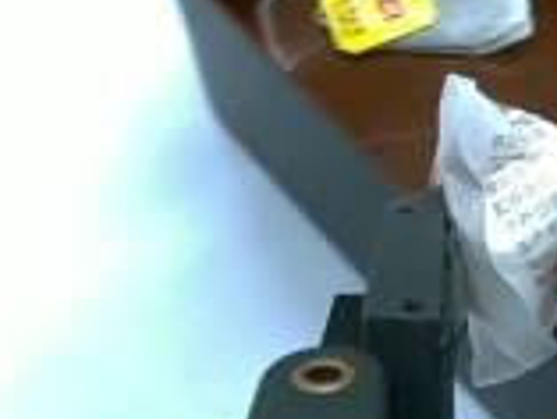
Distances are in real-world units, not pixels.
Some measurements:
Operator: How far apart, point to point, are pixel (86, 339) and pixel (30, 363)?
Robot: I'd say 1.4 centimetres.
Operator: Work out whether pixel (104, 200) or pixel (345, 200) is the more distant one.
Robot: Pixel (104, 200) sits farther back.
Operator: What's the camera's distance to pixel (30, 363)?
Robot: It's 20.9 centimetres away.
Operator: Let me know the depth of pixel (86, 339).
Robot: Approximately 21.0 centimetres.
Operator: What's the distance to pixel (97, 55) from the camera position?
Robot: About 25.6 centimetres from the camera.
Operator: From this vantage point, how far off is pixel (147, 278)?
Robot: The camera is 21.7 centimetres from pixel (147, 278).
